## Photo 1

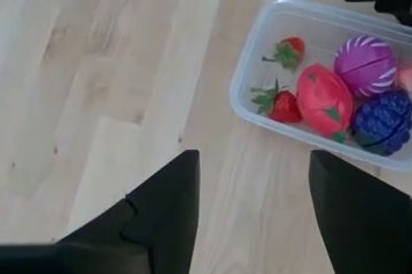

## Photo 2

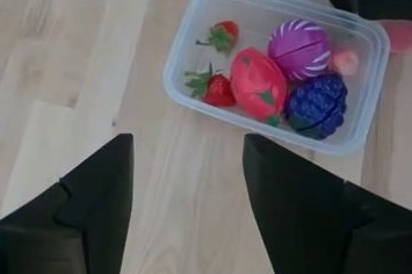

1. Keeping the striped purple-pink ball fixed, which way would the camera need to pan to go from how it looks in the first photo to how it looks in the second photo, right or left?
right
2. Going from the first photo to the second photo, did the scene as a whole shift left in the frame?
yes
